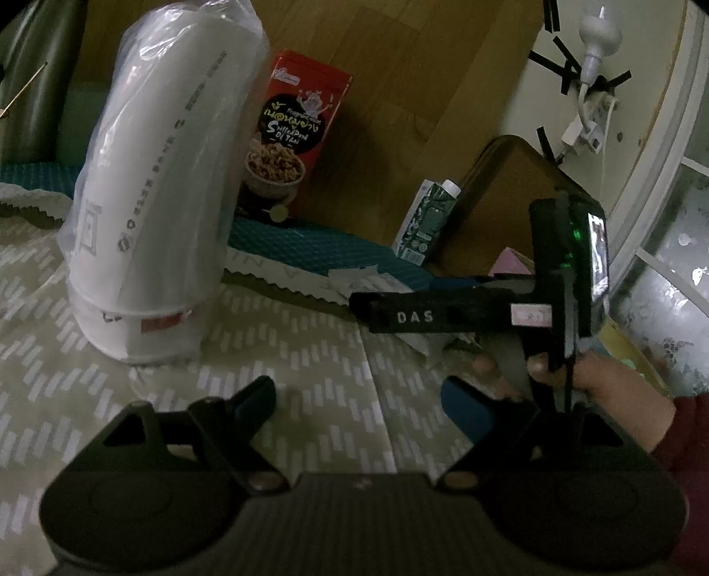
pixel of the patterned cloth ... column 310, row 355
